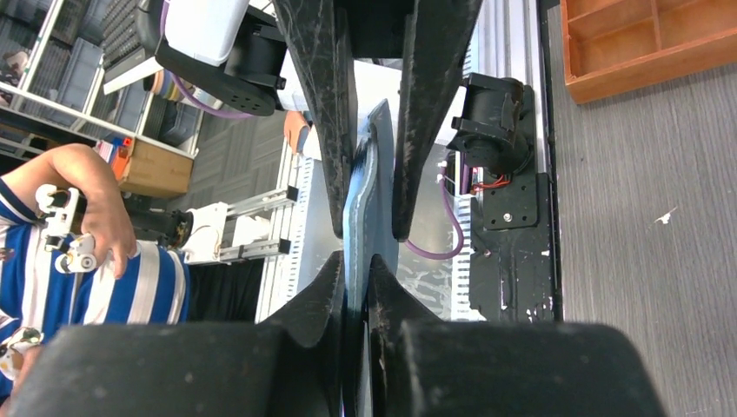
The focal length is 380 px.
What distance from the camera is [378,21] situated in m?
0.132

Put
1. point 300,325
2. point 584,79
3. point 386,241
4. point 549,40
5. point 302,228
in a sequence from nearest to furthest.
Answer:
point 300,325, point 386,241, point 584,79, point 549,40, point 302,228

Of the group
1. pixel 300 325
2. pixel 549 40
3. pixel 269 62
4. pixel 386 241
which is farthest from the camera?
pixel 549 40

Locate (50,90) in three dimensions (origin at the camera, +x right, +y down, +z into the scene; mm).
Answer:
(-2487, -974, 2954)

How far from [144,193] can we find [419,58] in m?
3.866

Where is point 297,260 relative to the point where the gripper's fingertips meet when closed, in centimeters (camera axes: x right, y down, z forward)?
(-12.9, 7.6, 60.4)

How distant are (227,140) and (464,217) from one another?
9.735 ft

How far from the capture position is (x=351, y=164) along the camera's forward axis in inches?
4.67

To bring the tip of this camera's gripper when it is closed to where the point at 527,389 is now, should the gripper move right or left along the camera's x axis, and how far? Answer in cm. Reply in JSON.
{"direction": "right", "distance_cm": 1.6}

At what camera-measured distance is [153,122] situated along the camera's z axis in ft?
11.189

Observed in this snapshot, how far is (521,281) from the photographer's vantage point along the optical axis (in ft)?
1.477

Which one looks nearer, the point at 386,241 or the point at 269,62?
the point at 386,241

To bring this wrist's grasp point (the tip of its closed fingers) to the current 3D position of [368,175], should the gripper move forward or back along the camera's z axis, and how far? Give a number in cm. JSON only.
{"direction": "back", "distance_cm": 3.5}

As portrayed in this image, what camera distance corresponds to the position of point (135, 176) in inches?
124.82

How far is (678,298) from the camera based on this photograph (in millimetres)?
351

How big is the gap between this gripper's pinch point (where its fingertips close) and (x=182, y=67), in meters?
0.310

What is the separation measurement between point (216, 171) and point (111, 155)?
96.7 centimetres

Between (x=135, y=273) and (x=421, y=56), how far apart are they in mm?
971

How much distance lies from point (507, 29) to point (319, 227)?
462mm

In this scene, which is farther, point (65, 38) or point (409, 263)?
point (65, 38)

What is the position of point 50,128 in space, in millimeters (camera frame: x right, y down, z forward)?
(-2630, -716, 3124)

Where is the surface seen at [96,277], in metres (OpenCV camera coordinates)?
(-0.597, 0.144, 0.830)

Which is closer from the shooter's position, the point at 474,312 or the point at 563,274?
the point at 563,274

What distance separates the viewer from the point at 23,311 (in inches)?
29.99

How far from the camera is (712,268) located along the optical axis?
0.341 meters

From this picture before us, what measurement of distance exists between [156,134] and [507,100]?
3.717 metres

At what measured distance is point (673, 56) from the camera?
37.0 centimetres
